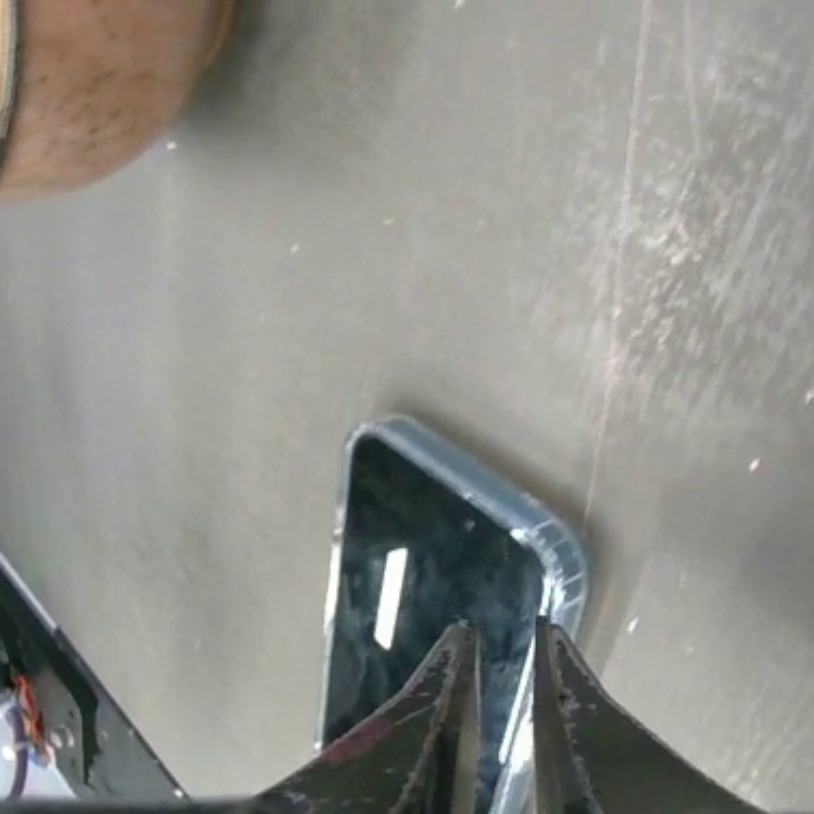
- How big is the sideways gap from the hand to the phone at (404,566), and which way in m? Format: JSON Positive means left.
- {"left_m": 0.027}
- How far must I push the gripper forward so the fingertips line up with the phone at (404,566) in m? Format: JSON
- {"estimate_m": 0.049}
